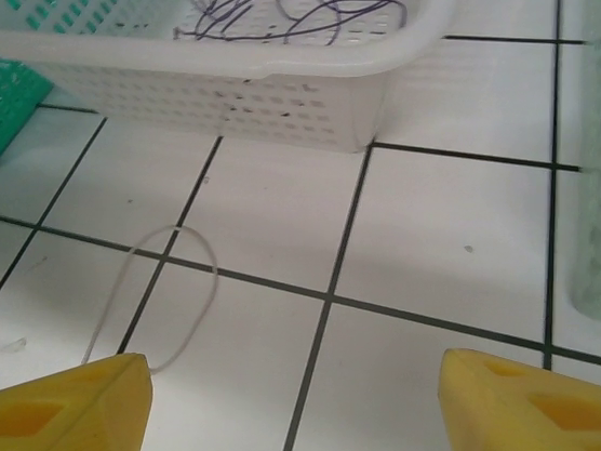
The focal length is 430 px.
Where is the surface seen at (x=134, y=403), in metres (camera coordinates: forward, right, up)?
(0.086, -0.034, -0.036)

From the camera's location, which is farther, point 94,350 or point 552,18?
point 552,18

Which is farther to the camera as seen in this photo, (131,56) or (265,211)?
(265,211)

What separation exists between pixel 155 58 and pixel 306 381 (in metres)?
0.156

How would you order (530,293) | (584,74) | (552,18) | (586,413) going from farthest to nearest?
(552,18)
(584,74)
(530,293)
(586,413)

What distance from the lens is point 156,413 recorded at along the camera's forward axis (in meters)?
0.205

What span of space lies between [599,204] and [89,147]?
307mm

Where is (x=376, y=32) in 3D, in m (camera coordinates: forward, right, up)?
(0.300, 0.054, 0.136)

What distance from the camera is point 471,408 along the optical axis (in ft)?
0.264

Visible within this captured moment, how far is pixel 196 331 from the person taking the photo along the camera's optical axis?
0.222 m

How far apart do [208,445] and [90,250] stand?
137 millimetres

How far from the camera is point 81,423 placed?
0.215 ft

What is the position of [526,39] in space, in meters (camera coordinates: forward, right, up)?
(0.281, 0.149, 0.122)

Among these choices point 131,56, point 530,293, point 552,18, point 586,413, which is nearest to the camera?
point 586,413

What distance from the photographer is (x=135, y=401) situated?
8.6 cm

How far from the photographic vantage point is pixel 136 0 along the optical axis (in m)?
0.321

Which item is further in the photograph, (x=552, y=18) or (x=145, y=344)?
(x=552, y=18)

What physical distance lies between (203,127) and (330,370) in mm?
165

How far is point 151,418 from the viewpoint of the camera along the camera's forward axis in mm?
205

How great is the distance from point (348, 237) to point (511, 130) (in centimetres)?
11.5

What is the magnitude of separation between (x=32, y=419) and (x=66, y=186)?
25.2 centimetres

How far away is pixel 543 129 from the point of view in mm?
246

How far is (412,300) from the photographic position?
21.2 cm
